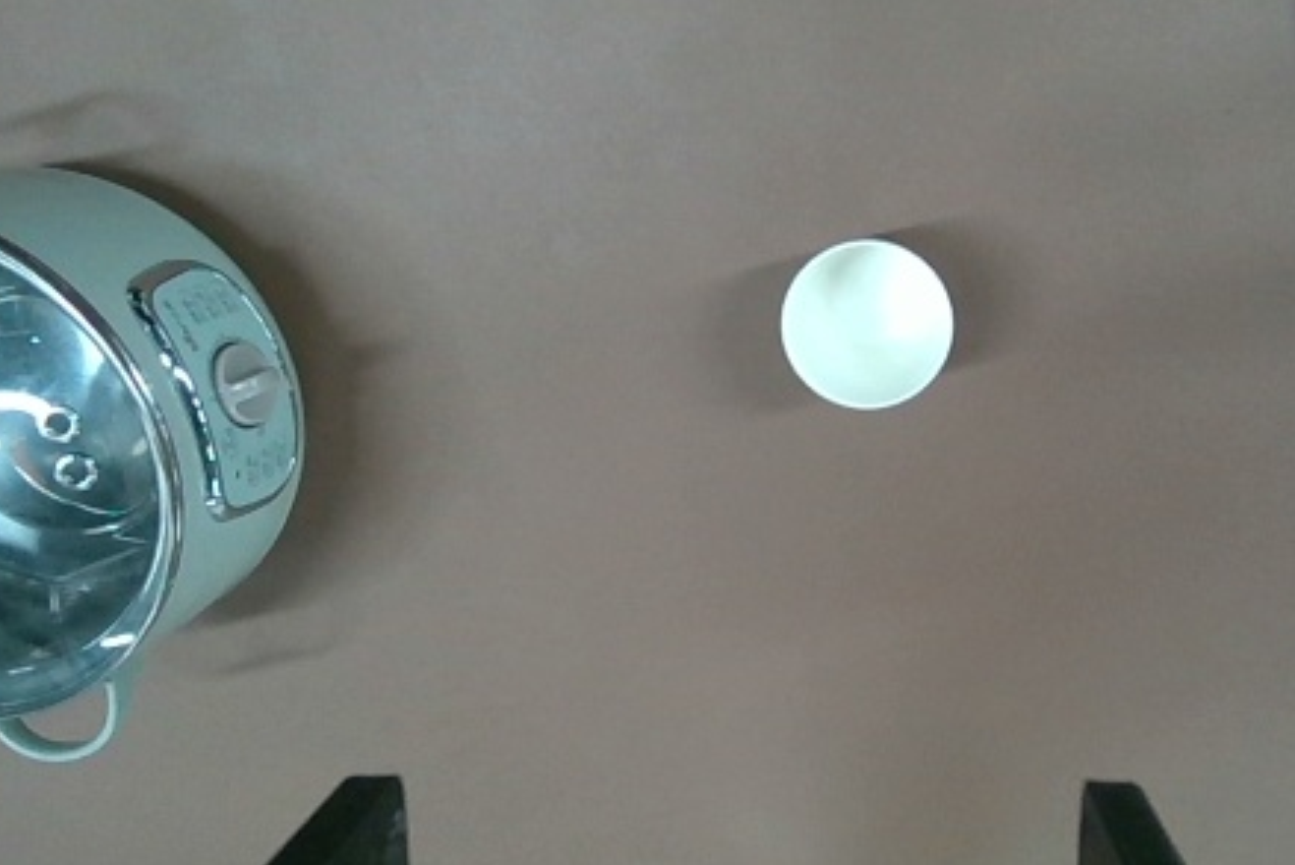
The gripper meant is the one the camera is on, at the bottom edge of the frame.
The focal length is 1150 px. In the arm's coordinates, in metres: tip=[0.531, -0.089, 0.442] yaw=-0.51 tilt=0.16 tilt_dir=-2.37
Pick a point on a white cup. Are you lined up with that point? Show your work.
White cup: at (868, 323)
Going straight down, the gripper lands at: (830, 335)
Error right in the picture ≈ 0.019 m
Error up in the picture ≈ 0.004 m
Picture right, in the arm's axes = (cos(yaw), sin(yaw)) = (cos(-0.51), sin(-0.51)) = (0.873, -0.488)
Picture up, in the arm's axes = (-sin(yaw), cos(yaw)) = (0.488, 0.873)
Move = error right × picture right + error up × picture up = 0.019 × (0.873, -0.488) + 0.004 × (0.488, 0.873) = (0.019, -0.006) m
Target = tip + move = (0.531, -0.089) + (0.019, -0.006) = (0.550, -0.095) m
Distance to move = √(0.019² + (-0.006)²) = 0.01992 m
Lined up (within 0.02 m)? 0.01992 < 0.02, so yes
